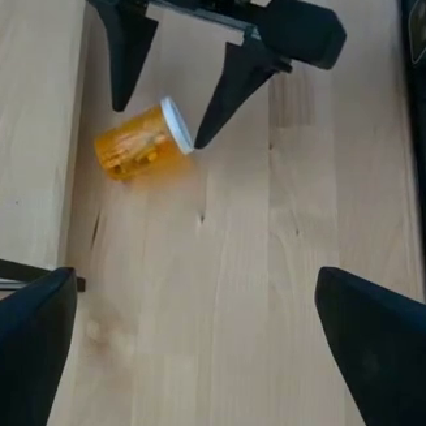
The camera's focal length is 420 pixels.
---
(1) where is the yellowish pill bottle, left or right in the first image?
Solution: left
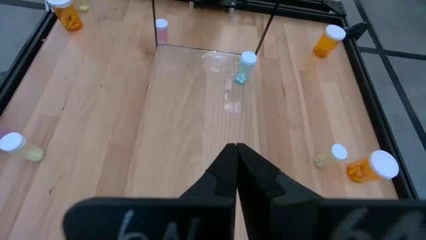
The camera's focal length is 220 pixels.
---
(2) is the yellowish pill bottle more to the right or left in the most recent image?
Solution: right
